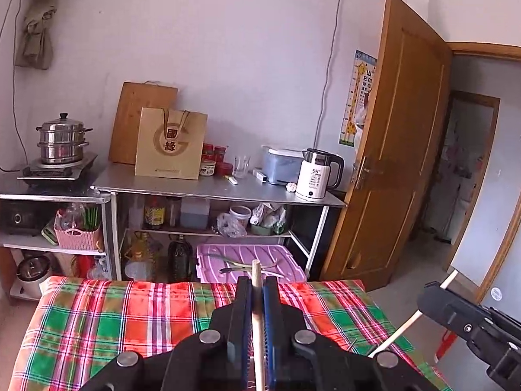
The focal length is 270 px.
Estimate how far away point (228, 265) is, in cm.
133.1
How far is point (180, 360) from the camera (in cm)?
6.6
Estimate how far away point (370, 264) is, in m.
1.725
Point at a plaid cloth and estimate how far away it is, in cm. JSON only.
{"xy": [83, 323], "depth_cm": 38.0}
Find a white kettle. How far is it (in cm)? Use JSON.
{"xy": [316, 167], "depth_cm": 121.8}
